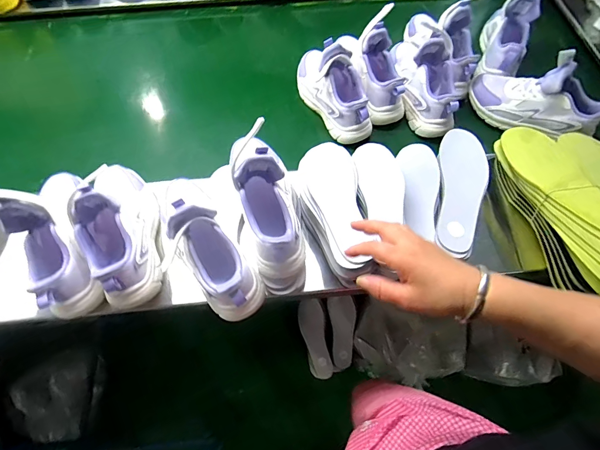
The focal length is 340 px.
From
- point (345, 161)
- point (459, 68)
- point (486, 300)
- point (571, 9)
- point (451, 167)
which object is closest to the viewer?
point (486, 300)

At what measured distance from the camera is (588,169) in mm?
583

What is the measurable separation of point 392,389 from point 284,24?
0.92m

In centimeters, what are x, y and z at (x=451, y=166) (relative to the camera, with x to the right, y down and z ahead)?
(27.2, -10.6, 61.7)

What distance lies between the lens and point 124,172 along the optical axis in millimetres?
593

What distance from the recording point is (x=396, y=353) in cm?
97.1

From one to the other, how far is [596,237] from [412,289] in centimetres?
36.8

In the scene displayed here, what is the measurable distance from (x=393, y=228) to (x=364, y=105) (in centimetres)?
36.3

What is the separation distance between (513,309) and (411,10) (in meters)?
0.87

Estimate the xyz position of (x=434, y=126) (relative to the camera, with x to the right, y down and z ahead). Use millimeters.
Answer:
(267, -196, 686)

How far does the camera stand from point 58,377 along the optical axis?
1048 mm

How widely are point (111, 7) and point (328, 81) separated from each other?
0.70m

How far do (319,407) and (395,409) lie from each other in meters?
0.59

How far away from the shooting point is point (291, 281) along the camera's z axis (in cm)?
53.1

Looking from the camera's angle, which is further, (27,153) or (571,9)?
(571,9)

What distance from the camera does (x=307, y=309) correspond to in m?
1.16

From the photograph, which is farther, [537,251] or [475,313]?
[537,251]

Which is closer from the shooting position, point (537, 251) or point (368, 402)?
point (537, 251)

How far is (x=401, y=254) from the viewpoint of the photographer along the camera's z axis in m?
0.32

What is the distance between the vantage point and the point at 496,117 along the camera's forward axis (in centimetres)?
73.3

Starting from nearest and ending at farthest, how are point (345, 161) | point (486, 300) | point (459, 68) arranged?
point (486, 300) → point (345, 161) → point (459, 68)

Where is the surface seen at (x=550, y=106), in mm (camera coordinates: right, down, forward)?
(486, -229, 669)

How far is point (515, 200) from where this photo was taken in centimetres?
61.2
